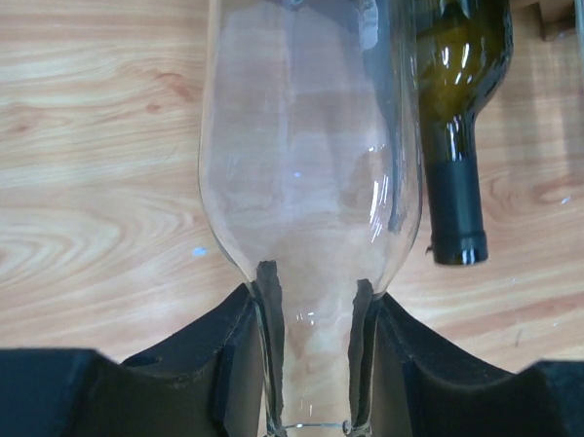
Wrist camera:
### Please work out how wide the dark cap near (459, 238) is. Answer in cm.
Around 2.6 cm across.

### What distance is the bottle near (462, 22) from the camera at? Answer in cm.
Roughly 20.1 cm from the viewpoint.

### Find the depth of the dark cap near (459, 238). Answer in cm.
22.1 cm from the camera.

